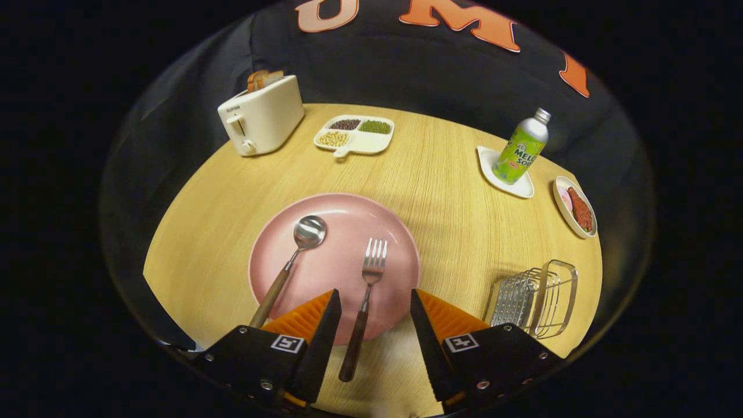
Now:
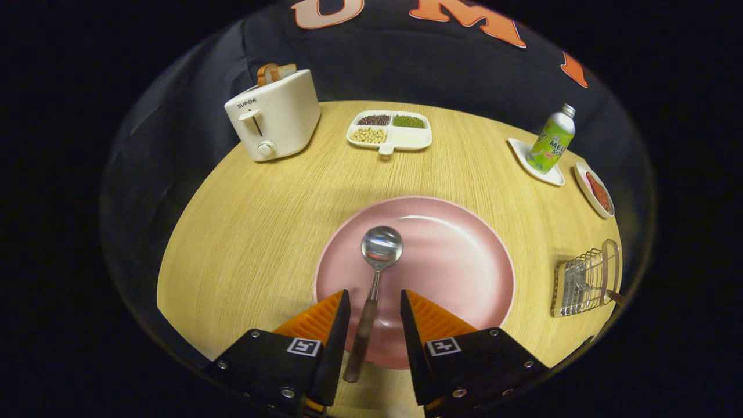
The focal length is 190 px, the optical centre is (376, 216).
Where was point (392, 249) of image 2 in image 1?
[315, 235]
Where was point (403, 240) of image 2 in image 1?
[327, 229]
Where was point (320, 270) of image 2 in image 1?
[256, 249]
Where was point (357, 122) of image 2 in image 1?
[330, 125]
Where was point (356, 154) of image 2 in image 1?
[319, 155]
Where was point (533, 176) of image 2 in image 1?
[493, 185]
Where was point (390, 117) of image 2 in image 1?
[360, 122]
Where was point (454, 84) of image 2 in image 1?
[438, 91]
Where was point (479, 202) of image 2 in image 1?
[415, 205]
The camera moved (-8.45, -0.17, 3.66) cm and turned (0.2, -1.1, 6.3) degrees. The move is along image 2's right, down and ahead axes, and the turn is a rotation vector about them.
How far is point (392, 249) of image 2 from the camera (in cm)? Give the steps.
Match in image 1: (315, 235)
Lens distortion: small
Corrected for the turn = (315, 235) rotated by (-0.2, 1.1, -6.3) degrees = (321, 242)
Shift in x = 321 - 392 = -71 px
Pixels from centre = 321 - 376 = -55 px
Depth = (focal length * move right - pixels from centre * move ahead) / shift = (190 * (-8.45) - (-55) * 3.66) / (-71) = (-1605.5 - (-201.3)) / (-71) = -1404.2 / (-71) = 19.8 cm
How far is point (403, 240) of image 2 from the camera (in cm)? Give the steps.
Match in image 1: (327, 229)
Lens distortion: small
Corrected for the turn = (327, 229) rotated by (-0.2, 1.1, -6.3) degrees = (333, 235)
Shift in x = 333 - 403 = -70 px
Pixels from centre = 333 - 376 = -43 px
Depth = (focal length * move right - pixels from centre * move ahead) / shift = (190 * (-8.45) - (-43) * 3.66) / (-70) = (-1605.5 - (-157.38)) / (-70) = -1448.12 / (-70) = 20.7 cm
